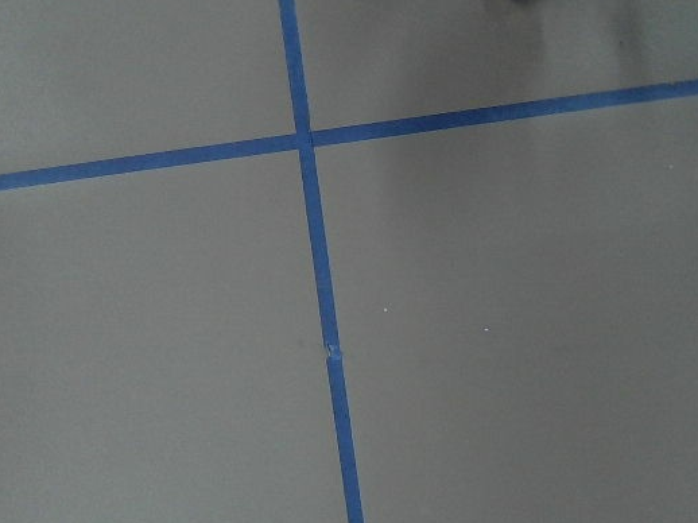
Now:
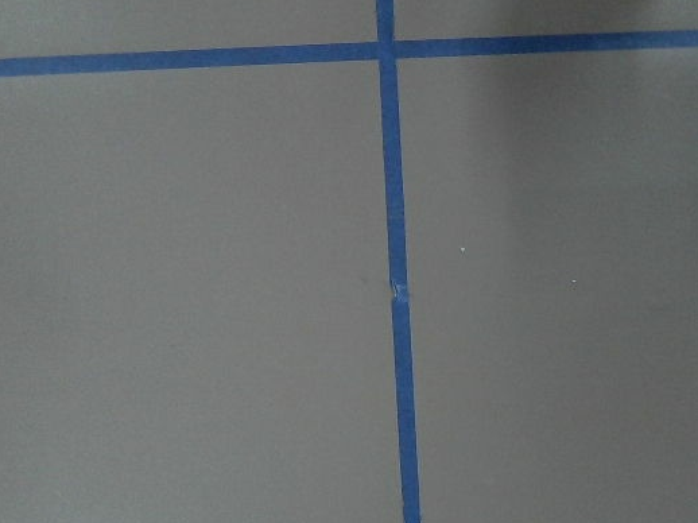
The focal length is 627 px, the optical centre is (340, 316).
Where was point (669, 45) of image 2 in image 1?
[557, 111]
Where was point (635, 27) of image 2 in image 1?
[525, 98]
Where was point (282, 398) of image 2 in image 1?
[238, 451]
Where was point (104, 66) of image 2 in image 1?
[59, 177]
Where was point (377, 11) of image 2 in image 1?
[293, 106]
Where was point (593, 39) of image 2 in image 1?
[488, 113]
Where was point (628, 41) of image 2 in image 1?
[520, 111]
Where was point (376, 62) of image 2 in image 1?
[296, 152]
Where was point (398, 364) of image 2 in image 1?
[337, 414]
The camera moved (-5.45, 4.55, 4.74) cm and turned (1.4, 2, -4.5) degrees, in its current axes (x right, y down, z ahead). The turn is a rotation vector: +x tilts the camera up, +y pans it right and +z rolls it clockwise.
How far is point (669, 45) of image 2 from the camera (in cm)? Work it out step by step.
In image 1: (557, 111)
Lens distortion: small
With the camera's turn undone = (557, 111) rotated by (-1.4, -2, 4.5) degrees = (546, 147)
Shift in x = 546 − 669 = -123 px
Pixels from centre = 546 − 340 = 206 px
Depth = (focal length × move right − pixels from centre × move ahead) ÷ shift = (627 × (-5.45) − 206 × 4.74) ÷ (-123) = (-3417.15 − 976.44) ÷ (-123) = -4393.59 ÷ (-123) = 35.7 cm
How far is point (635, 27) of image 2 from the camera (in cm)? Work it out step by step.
In image 1: (525, 98)
Lens distortion: small
With the camera's turn undone = (525, 98) rotated by (-1.4, -2, 4.5) degrees = (516, 131)
Shift in x = 516 − 635 = -119 px
Pixels from centre = 516 − 340 = 176 px
Depth = (focal length × move right − pixels from centre × move ahead) ÷ shift = (627 × (-5.45) − 176 × 4.74) ÷ (-119) = (-3417.15 − 834.24) ÷ (-119) = -4251.39 ÷ (-119) = 35.7 cm
